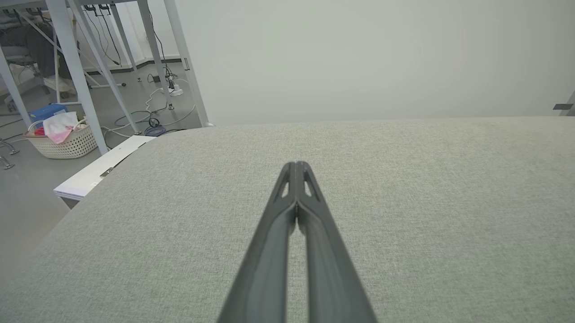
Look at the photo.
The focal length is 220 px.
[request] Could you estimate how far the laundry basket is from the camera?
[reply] 1003 mm
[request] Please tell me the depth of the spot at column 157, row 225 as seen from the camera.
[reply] 263 mm
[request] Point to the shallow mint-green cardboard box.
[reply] not in this picture
